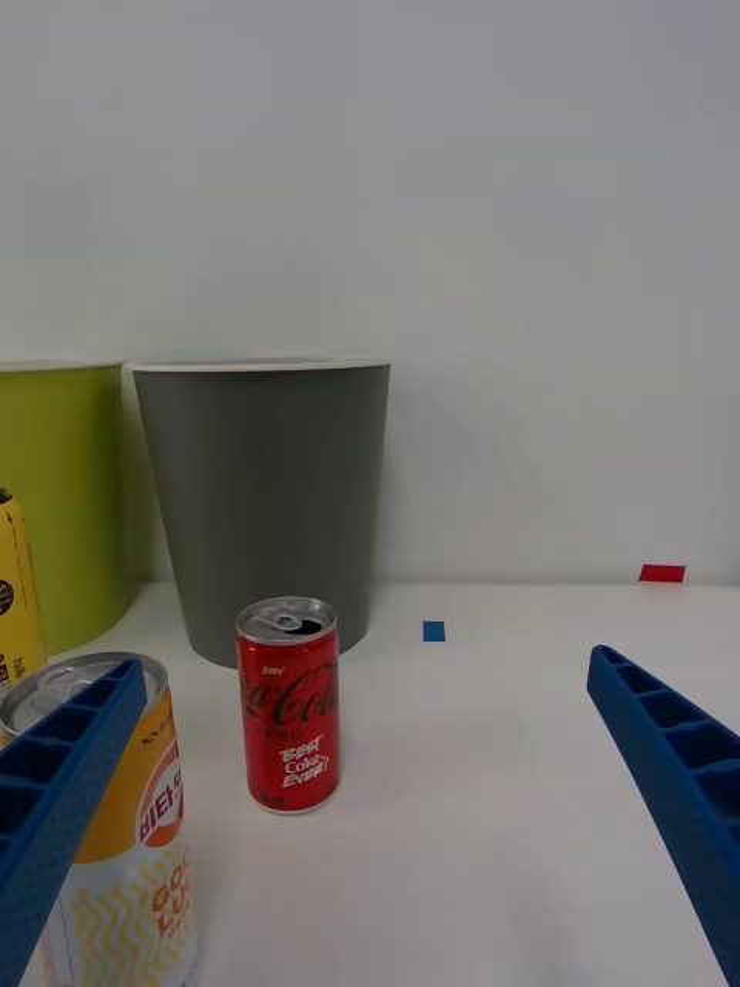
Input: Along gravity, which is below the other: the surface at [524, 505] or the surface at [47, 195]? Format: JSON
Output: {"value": "surface at [524, 505]"}
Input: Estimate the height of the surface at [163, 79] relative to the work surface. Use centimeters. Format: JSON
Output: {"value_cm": 46.1}
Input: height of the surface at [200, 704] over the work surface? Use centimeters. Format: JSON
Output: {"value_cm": 0.0}
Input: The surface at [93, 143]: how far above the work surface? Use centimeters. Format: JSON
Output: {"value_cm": 41.3}
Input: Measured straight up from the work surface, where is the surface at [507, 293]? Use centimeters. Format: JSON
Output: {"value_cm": 28.6}
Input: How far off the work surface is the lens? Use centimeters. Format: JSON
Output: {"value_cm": 24.8}
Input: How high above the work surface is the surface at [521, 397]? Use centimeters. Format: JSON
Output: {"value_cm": 19.1}
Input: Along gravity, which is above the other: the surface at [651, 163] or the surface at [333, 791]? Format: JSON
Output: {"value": "surface at [651, 163]"}
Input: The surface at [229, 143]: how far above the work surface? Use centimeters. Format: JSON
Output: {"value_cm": 41.2}
